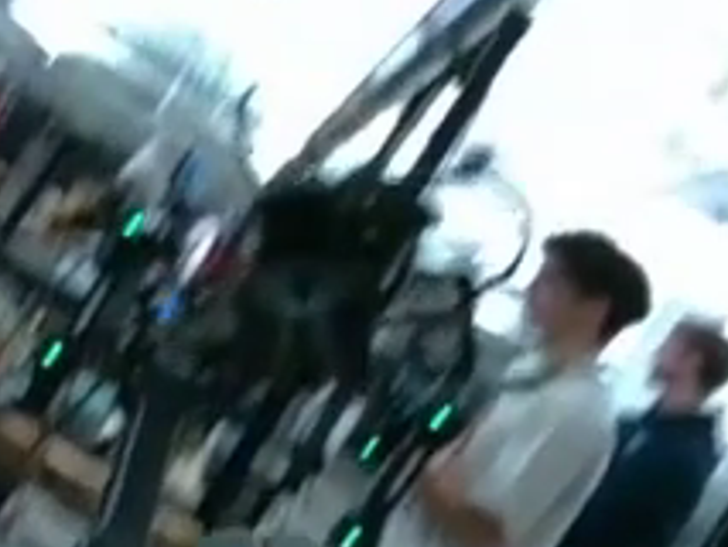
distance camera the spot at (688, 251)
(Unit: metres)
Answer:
4.20 meters
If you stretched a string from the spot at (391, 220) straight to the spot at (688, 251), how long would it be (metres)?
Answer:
3.62 meters
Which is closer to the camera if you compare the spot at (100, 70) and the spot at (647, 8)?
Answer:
The spot at (647, 8)
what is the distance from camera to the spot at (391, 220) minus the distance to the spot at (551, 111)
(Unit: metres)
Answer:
-3.54 meters
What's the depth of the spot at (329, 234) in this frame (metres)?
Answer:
0.75 meters
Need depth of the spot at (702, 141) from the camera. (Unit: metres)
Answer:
4.35 meters
